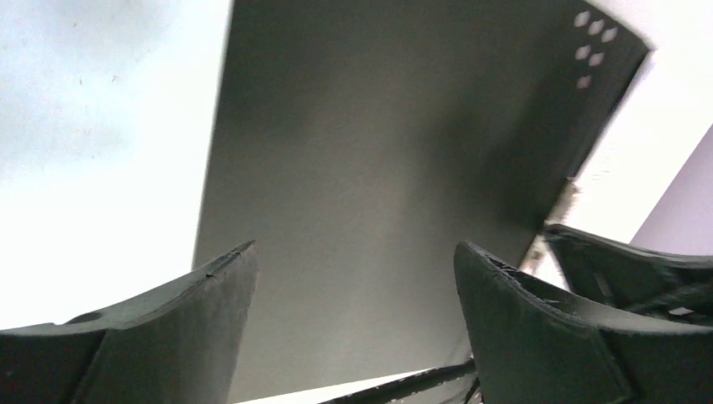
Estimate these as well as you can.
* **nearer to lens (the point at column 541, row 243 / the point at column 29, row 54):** The point at column 29, row 54.
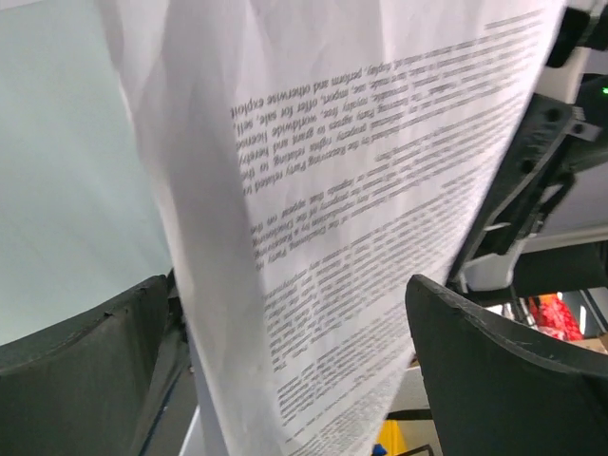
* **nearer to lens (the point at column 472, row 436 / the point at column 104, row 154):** The point at column 472, row 436.
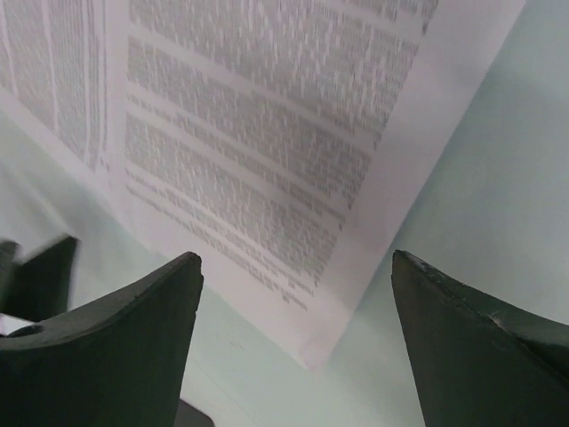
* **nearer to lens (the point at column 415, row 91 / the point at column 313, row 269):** The point at column 415, row 91.
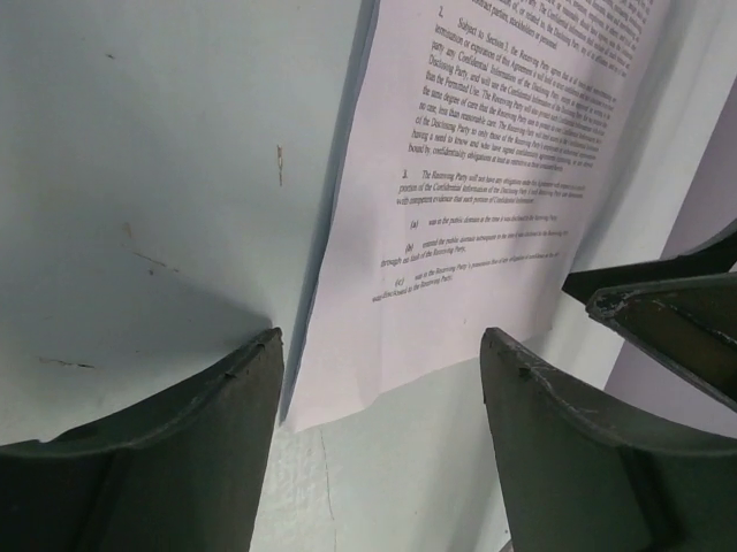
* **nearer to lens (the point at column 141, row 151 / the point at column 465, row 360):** The point at column 141, row 151.
